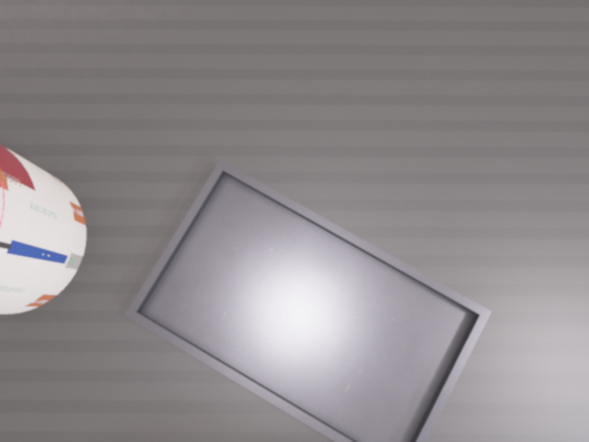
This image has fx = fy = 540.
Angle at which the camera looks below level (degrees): 80
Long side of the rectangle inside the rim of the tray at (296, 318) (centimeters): 14
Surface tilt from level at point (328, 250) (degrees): 0
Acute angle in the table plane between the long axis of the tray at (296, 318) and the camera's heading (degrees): 60
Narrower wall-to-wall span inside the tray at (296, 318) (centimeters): 8
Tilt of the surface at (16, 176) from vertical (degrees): 1
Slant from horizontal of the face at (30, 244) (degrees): 89
